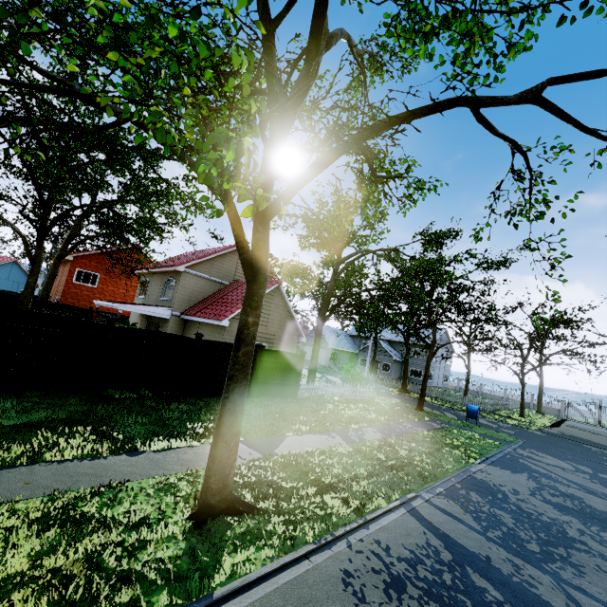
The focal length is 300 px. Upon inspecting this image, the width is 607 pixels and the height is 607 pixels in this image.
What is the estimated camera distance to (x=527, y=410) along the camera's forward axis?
43062 millimetres

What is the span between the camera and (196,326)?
19.5 metres

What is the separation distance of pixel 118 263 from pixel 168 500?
106 feet

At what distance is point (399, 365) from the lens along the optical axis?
4619 centimetres

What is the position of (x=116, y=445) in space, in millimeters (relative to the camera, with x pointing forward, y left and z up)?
(6797, 4195, -3175)

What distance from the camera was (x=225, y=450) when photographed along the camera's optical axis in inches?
206

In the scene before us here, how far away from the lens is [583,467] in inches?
568

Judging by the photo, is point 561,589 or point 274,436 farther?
point 274,436

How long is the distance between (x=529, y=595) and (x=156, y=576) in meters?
5.60

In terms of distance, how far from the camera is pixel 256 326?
5.76 meters

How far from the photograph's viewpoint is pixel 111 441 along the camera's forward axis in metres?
6.75

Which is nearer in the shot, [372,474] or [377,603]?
[377,603]

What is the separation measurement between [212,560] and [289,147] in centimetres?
618

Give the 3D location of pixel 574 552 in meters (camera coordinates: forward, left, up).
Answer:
(6.33, -5.65, -5.19)

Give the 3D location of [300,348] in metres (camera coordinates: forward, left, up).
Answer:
(53.50, 0.59, -7.94)

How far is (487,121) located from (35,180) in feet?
64.4

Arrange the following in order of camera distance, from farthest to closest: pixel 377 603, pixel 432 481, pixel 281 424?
pixel 281 424 → pixel 432 481 → pixel 377 603

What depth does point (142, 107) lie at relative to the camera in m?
16.1

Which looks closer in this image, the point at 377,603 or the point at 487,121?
the point at 377,603

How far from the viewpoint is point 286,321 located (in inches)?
812

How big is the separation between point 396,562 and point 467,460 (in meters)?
8.16

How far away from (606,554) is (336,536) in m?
6.22

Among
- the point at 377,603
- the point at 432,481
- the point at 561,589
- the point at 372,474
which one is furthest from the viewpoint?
the point at 432,481
